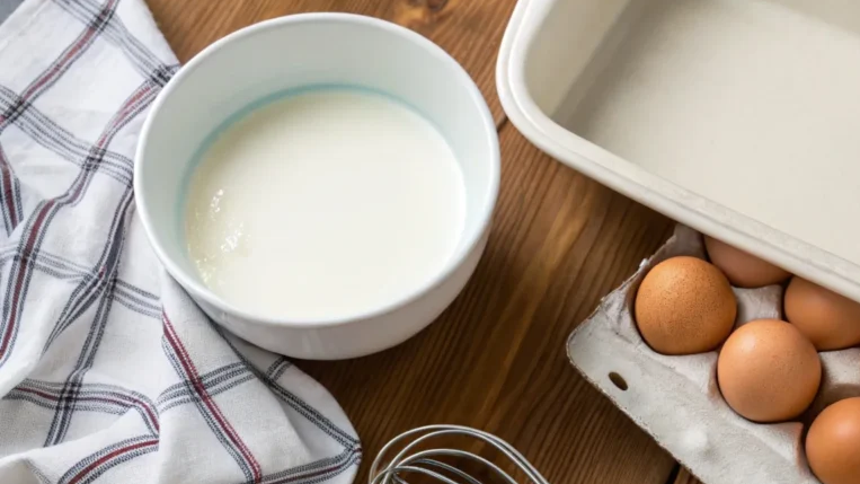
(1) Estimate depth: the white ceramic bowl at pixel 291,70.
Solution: about 25.7 in
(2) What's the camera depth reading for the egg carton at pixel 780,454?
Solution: about 24.5 in
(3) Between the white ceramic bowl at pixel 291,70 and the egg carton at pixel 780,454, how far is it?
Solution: about 10.6 in
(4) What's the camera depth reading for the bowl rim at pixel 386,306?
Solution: about 23.0 in
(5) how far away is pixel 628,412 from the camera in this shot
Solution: about 25.1 in
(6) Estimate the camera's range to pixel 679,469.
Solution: about 25.6 in
